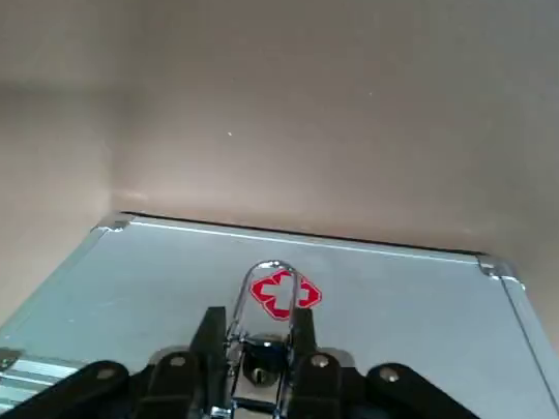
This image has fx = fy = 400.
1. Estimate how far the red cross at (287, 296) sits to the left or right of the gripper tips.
right 10 millimetres
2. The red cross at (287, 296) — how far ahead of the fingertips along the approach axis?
approx. 37 millimetres
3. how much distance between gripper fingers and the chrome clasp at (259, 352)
approx. 12 millimetres
